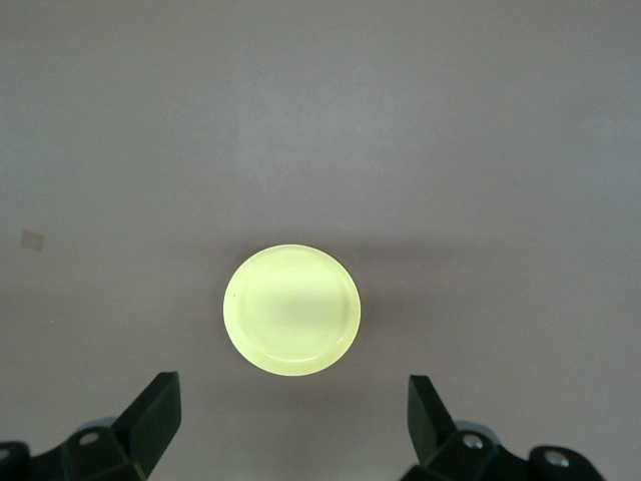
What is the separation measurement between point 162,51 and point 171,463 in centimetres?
58.4

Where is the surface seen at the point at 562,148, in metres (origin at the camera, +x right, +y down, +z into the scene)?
(0.316, -0.123, 0.507)

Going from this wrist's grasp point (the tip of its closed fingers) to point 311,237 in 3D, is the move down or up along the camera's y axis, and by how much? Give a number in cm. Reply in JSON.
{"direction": "up", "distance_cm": 6.5}

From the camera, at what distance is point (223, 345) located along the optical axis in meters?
0.55

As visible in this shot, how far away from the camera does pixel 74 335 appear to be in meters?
0.55

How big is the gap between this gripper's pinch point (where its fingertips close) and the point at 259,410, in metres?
0.45

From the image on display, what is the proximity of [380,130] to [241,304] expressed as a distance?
11.68 inches

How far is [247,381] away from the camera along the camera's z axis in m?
0.56

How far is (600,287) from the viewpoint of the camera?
1.759 feet

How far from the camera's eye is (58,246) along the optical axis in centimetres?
52.6

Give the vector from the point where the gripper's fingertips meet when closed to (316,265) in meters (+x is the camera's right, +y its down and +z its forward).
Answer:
(0.003, -0.029, 0.362)

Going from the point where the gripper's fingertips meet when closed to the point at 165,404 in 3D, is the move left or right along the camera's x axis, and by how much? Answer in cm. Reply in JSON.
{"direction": "left", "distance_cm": 4.5}

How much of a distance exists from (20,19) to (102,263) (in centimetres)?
32.0

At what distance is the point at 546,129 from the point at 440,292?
0.26m

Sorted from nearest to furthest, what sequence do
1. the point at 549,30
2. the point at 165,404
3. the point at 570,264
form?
the point at 165,404
the point at 549,30
the point at 570,264

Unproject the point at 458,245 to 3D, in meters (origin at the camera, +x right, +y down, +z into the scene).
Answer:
(0.184, 0.004, 0.527)

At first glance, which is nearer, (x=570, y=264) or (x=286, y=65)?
(x=286, y=65)

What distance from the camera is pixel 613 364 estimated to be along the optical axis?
0.55m

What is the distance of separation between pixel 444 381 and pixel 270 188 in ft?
1.21

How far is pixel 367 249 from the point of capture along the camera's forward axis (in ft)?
1.73

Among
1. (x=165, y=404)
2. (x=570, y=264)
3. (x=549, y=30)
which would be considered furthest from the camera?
(x=570, y=264)

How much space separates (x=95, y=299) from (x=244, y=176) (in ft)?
0.90

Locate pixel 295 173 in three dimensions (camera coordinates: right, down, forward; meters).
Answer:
(-0.036, -0.090, 0.512)

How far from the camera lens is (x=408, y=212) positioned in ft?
1.71

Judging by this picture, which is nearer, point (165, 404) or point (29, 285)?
point (165, 404)

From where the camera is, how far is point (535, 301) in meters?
0.54
